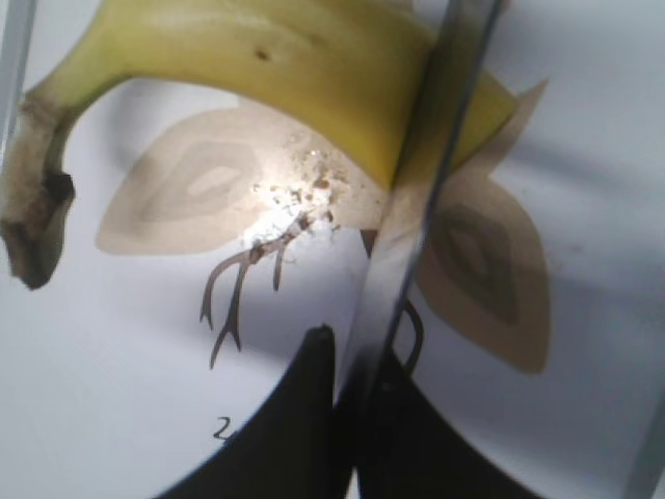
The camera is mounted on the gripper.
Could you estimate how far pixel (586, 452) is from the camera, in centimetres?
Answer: 16.0 cm
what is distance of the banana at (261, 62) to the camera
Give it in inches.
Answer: 4.6 in
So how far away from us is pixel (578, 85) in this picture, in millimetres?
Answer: 141 mm
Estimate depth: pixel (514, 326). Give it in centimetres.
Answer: 15.4 cm
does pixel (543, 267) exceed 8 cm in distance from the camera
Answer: yes
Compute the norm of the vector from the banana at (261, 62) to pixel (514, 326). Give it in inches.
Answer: 4.1 in
